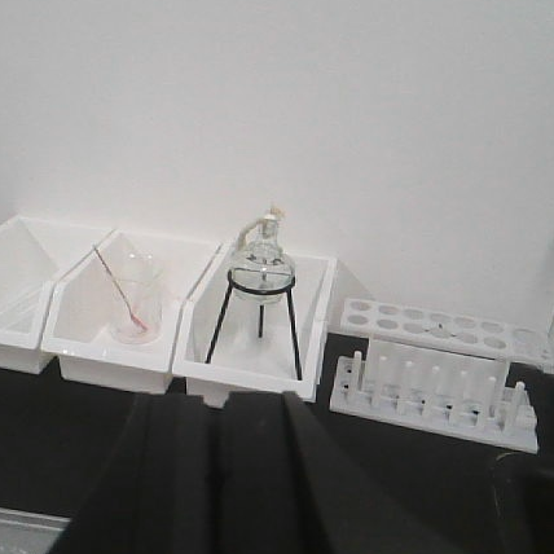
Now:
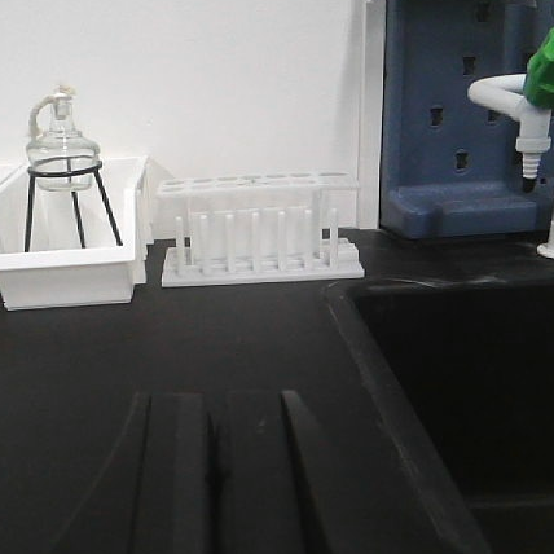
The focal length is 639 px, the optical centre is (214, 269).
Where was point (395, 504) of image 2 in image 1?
out of view
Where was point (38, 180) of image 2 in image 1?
[235, 290]
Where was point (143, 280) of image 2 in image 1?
[312, 397]
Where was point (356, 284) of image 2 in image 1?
[528, 463]
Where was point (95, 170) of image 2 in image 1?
[287, 289]
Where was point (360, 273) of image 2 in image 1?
[534, 448]
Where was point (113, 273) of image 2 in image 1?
hidden
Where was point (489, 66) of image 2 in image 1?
out of view
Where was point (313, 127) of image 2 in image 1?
[516, 264]
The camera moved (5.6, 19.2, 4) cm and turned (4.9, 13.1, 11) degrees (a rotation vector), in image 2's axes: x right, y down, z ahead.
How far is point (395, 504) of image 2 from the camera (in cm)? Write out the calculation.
Same point in image 1: out of view, so can't triangulate
Depth by eye ~ 37.0 cm
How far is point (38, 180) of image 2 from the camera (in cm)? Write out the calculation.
Same point in image 1: (235, 290)
Lens distortion: small
Corrected for the turn = (235, 290) rotated by (-4.9, -13.1, -11) degrees = (97, 356)
Disparity in y = 356 - 180 = 176 px
Pixels from centre = 356 - 269 = 87 px
Depth = (focal length * move down - pixels from centre * move ahead) / disparity = (639 * 19.2 - 87 * 4) / 176 = (12268.8 - 348) / 176 = 11920.8 / 176 = 67.7 cm
